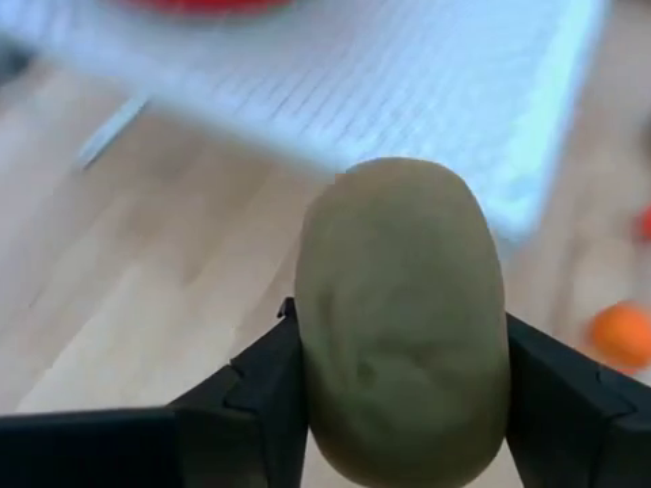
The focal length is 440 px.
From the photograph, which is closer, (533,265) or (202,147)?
(533,265)

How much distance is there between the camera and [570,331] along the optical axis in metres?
0.28

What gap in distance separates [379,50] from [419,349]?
0.593 ft

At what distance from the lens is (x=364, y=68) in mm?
212

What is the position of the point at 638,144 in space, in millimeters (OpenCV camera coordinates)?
(276, -88, 365)

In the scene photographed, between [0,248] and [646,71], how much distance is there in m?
0.58

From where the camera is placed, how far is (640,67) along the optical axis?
415 mm

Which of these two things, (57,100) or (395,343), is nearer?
(395,343)

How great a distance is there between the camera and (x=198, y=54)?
0.22 m

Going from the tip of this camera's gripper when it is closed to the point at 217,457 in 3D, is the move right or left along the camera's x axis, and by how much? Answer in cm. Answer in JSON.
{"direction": "left", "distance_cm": 3.0}

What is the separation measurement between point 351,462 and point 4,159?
0.39 m

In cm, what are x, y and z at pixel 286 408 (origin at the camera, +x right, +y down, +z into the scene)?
(-0.6, 2.7, 7.2)

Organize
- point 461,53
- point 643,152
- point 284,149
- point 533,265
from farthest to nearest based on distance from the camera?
point 643,152 → point 533,265 → point 461,53 → point 284,149

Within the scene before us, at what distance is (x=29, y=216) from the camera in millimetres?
336

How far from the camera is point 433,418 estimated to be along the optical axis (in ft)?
0.26

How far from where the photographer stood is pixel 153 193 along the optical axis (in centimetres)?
34.6

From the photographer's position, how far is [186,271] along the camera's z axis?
31.3cm

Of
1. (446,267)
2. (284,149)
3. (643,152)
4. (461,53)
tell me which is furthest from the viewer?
(643,152)

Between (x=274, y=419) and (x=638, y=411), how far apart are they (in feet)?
0.17

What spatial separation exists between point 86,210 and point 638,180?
1.440 feet

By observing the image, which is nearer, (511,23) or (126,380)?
(511,23)

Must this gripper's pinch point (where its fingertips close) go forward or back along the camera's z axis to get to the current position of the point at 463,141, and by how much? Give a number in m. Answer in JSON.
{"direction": "forward", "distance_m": 0.080}

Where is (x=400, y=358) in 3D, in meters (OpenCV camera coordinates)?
(0.014, 0.021, 0.080)

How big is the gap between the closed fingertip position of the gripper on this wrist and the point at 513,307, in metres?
0.22

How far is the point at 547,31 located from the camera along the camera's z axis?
226 mm

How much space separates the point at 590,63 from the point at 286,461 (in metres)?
0.49

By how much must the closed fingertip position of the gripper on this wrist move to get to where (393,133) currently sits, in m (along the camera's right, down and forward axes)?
(0.011, -0.069, 0.083)
